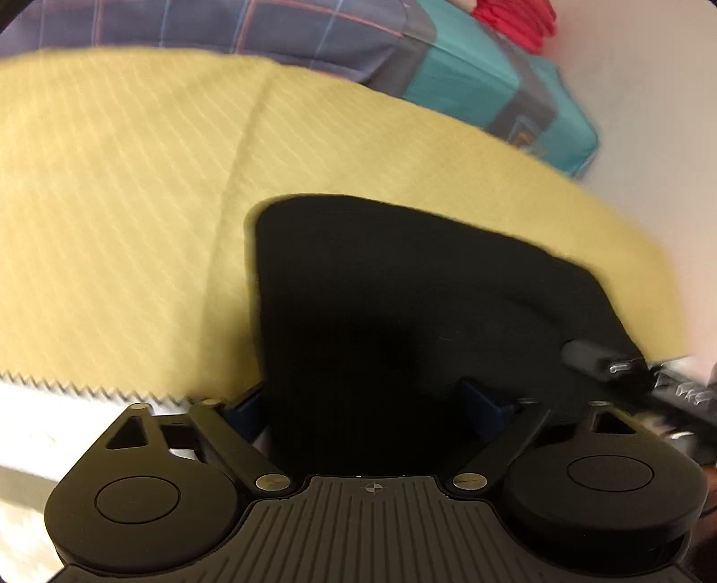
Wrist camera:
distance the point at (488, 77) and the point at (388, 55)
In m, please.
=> 0.243 m
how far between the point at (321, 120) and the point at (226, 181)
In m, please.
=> 0.092 m
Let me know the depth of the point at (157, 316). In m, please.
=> 0.145 m
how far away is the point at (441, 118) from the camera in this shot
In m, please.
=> 0.295 m
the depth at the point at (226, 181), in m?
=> 0.176 m
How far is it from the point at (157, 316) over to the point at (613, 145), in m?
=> 1.160 m
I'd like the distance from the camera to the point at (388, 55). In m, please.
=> 0.555 m
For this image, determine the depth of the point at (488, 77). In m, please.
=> 0.610 m
